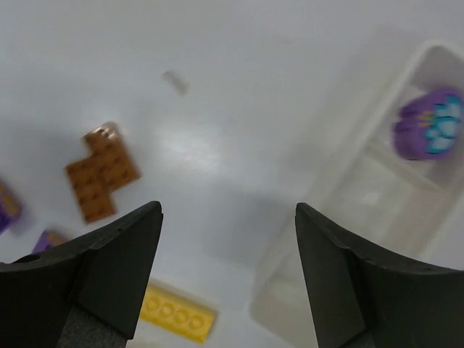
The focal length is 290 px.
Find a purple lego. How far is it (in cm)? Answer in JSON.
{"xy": [428, 130], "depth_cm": 24.4}
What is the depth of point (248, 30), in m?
0.280
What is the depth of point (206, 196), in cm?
28.7
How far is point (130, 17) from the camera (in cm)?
28.4
